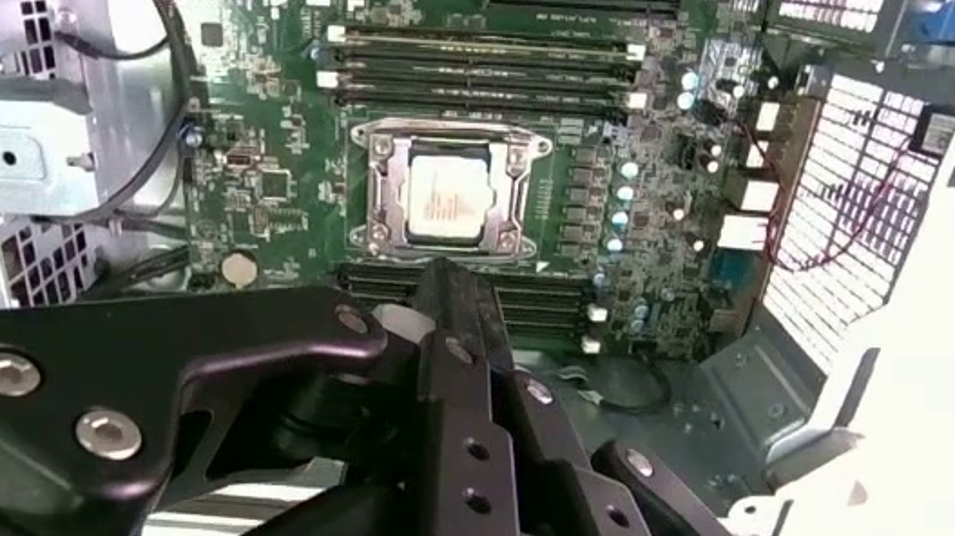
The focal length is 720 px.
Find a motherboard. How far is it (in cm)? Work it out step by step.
Pixel: (513, 105)
Edges: (197, 100), (735, 166)
Span in the image = sqrt((735 - 197)^2 + (166 - 100)^2) = 542 px
Actual span ≈ 28.0 cm
Depth = focal length * actual span / span in the image = 720 * 28.0 / 542 = 37.2 cm
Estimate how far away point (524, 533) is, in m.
0.102
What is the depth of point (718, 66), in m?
0.348
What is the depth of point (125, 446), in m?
0.073
